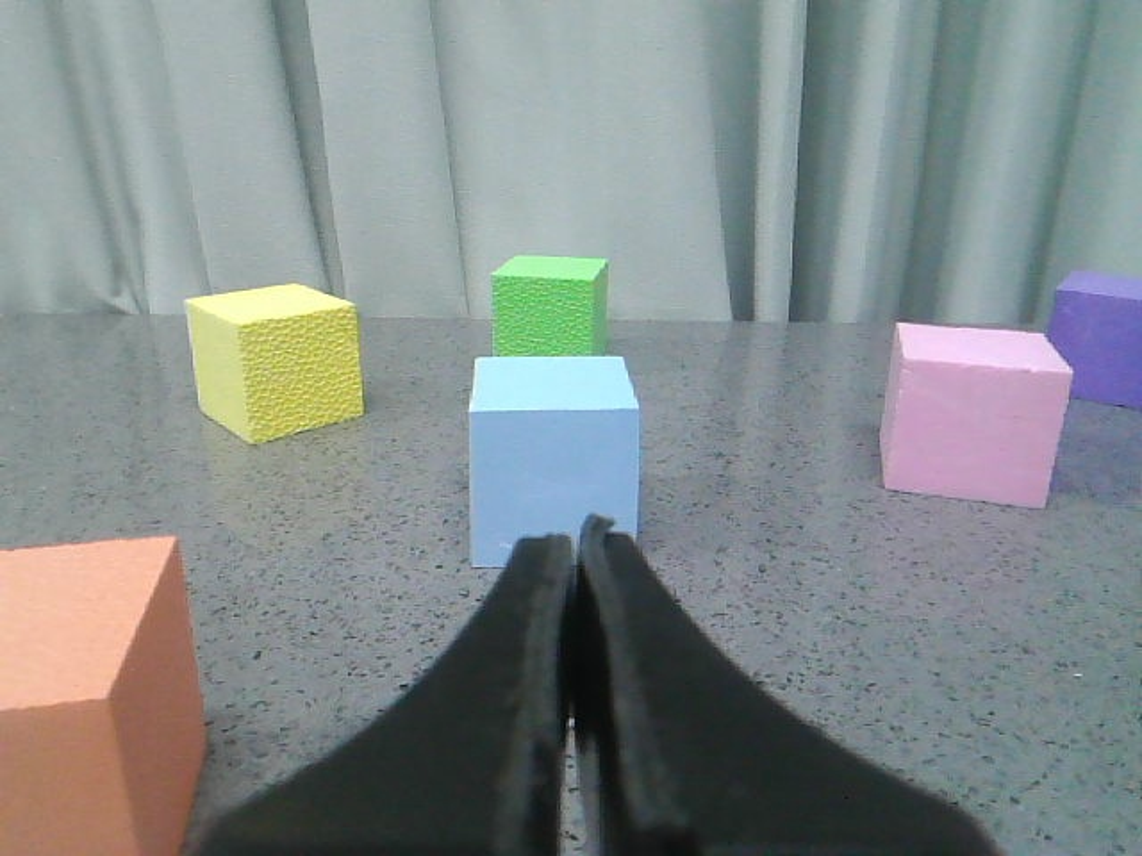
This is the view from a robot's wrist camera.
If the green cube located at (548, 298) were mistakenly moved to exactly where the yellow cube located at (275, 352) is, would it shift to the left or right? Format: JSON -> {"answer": "left"}
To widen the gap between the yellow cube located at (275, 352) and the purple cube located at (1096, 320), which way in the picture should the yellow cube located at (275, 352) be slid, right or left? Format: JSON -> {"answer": "left"}
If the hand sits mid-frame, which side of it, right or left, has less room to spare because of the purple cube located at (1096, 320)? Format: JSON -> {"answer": "right"}
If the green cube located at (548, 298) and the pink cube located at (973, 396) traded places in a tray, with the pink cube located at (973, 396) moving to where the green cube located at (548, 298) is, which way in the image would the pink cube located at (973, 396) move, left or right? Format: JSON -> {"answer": "left"}
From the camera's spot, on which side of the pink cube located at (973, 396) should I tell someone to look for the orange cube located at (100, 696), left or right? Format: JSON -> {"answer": "left"}
